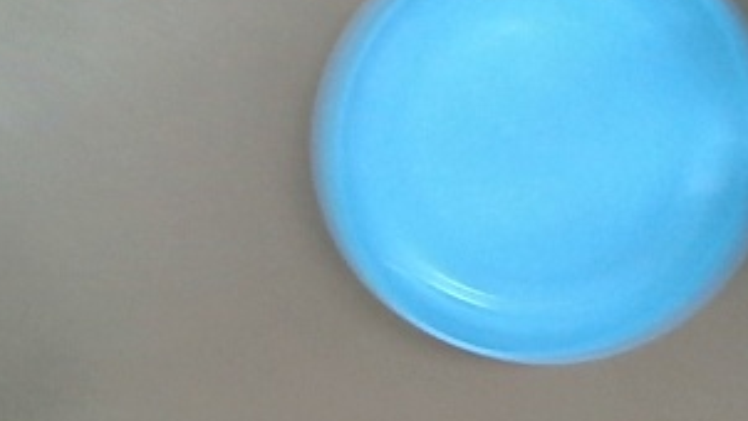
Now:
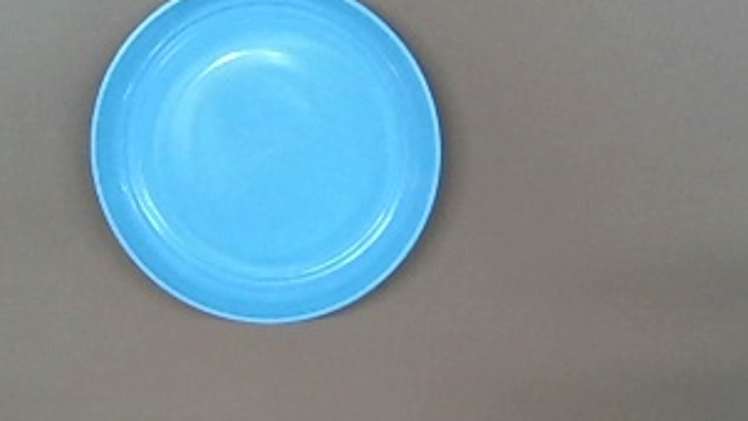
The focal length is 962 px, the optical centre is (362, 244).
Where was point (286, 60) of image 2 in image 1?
[522, 29]
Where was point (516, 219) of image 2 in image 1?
out of view
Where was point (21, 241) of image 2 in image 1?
[288, 351]
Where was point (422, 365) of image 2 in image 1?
out of view
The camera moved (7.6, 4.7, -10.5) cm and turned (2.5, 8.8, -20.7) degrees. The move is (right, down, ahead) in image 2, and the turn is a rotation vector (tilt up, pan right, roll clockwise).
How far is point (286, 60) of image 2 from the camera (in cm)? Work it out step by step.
Same point in image 1: (522, 29)
Lens distortion: small
Corrected for the turn = (522, 29) rotated by (-2.5, -8.8, 20.7) degrees = (432, 118)
Shift in x = 432 - 286 = 146 px
Pixels from centre = 432 - 362 = 70 px
Depth = (focal length × move right - pixels from centre × move ahead) / shift = (962 × 7.6 - 70 × (-10.5)) / 146 = (7311.2 - (-735)) / 146 = 8046.2 / 146 = 55.1 cm
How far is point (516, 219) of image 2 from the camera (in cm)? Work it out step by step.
Same point in image 1: out of view, so can't triangulate
Depth by eye ≈ 57.5 cm
